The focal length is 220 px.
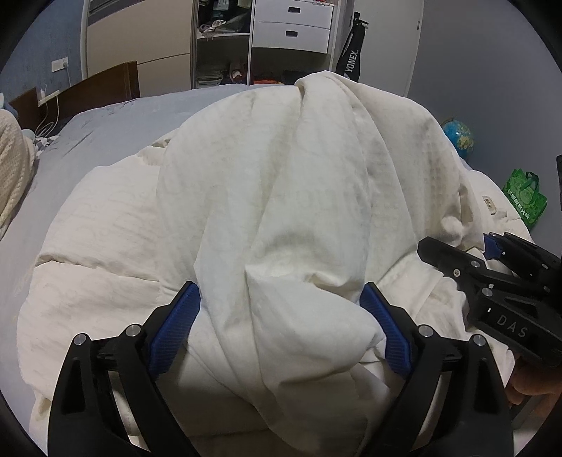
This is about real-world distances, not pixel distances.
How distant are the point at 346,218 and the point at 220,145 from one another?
79mm

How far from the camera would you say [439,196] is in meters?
0.111

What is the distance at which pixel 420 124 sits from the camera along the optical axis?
110mm

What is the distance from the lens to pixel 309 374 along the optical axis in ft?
0.221

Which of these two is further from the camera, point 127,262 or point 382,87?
point 382,87

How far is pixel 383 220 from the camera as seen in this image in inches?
4.70

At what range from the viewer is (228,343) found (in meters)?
0.080

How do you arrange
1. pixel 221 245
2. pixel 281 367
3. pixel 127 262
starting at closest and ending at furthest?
pixel 281 367, pixel 221 245, pixel 127 262

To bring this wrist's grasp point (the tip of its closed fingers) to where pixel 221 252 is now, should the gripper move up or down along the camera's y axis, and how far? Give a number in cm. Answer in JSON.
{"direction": "up", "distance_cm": 2.4}

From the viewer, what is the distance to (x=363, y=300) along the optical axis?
0.099 m

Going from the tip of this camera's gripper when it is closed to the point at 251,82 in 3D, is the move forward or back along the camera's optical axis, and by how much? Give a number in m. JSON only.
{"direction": "forward", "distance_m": 1.131}

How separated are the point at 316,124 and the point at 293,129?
12 mm

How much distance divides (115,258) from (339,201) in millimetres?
141

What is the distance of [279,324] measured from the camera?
73mm

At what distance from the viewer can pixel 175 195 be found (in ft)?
0.377

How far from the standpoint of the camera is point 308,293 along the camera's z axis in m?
0.081

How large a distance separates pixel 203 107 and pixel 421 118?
529 mm

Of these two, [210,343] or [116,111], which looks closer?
[210,343]

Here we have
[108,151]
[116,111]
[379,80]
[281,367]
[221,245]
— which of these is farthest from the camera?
[379,80]

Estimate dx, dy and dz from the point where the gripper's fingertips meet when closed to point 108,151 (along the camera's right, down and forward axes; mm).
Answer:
(-342, -187, 173)

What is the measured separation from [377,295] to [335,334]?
0.034 meters

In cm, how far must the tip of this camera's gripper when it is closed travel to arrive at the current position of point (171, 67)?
147.1

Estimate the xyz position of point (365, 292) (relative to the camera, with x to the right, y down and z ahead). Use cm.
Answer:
(4.1, 3.1, 9.8)

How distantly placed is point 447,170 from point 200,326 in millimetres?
172

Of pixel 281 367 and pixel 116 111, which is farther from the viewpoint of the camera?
pixel 116 111

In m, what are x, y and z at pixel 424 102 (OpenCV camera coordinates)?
(1.326, -1.175, 1.420)

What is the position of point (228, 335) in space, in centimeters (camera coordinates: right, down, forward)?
(-2.2, 4.5, 8.1)
